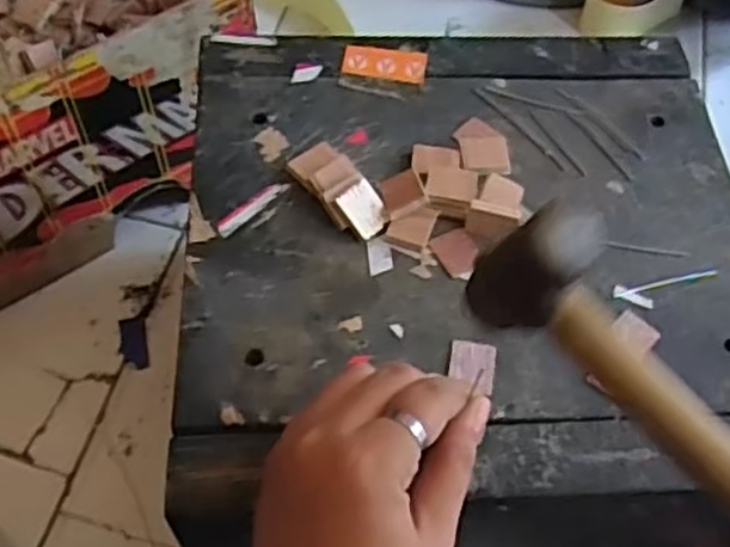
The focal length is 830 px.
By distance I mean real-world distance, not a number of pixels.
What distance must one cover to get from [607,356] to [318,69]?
0.289 m

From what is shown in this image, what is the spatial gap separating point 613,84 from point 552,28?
368 millimetres

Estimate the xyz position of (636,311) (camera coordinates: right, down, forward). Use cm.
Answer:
(12.6, 1.8, 38.3)

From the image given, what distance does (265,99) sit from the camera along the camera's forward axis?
44.3 cm

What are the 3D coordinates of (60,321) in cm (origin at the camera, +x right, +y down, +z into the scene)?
(-21.7, 3.5, 60.0)

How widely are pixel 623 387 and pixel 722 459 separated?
0.030 m

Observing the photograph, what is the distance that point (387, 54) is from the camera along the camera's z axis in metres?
0.464

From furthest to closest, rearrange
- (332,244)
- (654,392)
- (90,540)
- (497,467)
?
1. (90,540)
2. (332,244)
3. (497,467)
4. (654,392)

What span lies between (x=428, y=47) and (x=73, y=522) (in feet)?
1.184

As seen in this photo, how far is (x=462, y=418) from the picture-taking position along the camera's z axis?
302 mm

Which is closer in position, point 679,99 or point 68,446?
point 679,99

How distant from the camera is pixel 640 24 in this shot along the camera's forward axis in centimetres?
77.9

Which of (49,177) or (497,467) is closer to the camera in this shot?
(497,467)

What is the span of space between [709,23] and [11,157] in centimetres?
65.9

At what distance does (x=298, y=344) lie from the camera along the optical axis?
1.188 ft

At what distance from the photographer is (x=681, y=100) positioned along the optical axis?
455mm

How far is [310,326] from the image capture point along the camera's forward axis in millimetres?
368

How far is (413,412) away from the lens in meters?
0.284

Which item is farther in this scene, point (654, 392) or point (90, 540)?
point (90, 540)

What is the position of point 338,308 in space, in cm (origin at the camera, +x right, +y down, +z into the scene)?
(-1.2, 1.6, 37.5)

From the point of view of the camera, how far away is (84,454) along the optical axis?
0.544 meters

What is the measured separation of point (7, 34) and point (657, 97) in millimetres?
424

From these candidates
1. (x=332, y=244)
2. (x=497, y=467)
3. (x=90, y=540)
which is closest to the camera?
(x=497, y=467)
